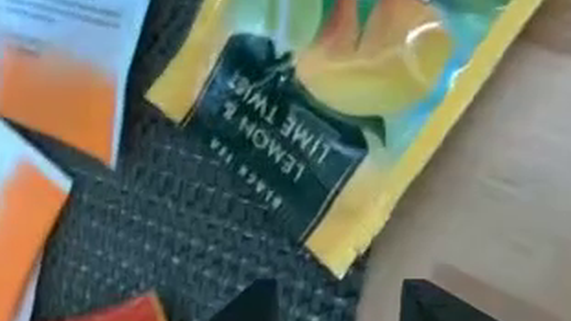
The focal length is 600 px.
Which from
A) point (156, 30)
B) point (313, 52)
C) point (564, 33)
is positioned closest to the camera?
point (564, 33)

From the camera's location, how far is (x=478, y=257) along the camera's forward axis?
113 millimetres

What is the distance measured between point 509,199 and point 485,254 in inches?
0.45

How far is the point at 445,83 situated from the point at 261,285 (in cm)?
4.9

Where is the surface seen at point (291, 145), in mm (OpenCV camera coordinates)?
(1, -3, 129)

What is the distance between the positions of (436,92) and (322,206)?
3.3cm

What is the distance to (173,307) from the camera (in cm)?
15.6

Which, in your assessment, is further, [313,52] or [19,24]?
[19,24]

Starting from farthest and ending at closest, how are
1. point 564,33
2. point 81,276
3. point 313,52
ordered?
point 81,276, point 313,52, point 564,33

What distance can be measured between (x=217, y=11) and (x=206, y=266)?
61 millimetres

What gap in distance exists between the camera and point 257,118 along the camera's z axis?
0.437 feet

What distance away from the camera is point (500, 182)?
0.11 metres

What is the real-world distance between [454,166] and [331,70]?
31 mm

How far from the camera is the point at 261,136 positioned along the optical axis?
5.23 inches

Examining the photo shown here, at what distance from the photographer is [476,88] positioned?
0.11m

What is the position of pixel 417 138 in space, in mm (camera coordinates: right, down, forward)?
(25, -4, 114)

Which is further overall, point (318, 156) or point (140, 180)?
point (140, 180)

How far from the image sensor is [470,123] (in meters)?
0.11

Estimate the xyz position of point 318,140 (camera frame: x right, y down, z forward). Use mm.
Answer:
(7, -4, 125)

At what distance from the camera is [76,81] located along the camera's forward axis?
0.16 m

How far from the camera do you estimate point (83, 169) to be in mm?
171

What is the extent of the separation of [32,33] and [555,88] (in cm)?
13.8

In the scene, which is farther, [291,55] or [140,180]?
[140,180]
